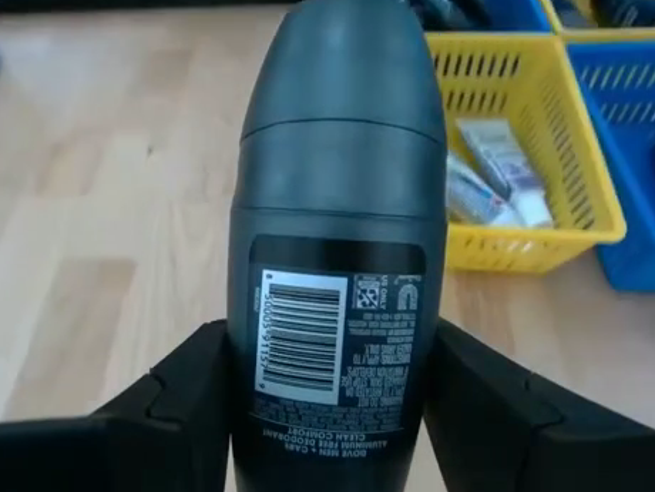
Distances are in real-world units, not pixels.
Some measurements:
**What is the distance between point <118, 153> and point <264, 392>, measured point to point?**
11.4 in

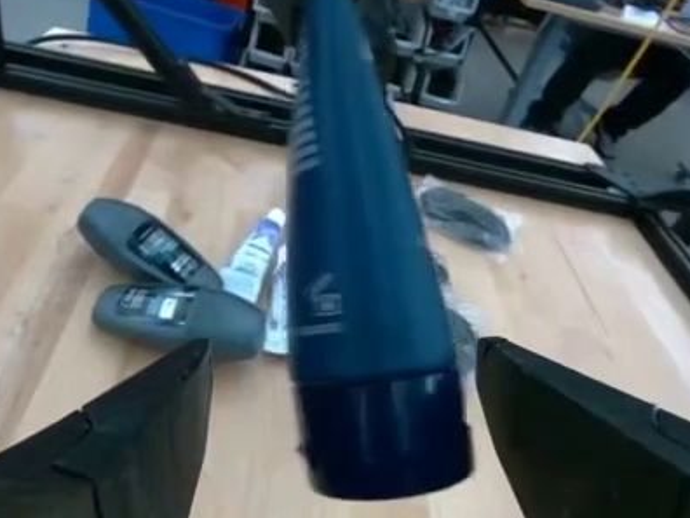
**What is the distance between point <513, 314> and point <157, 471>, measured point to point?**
17.5 in

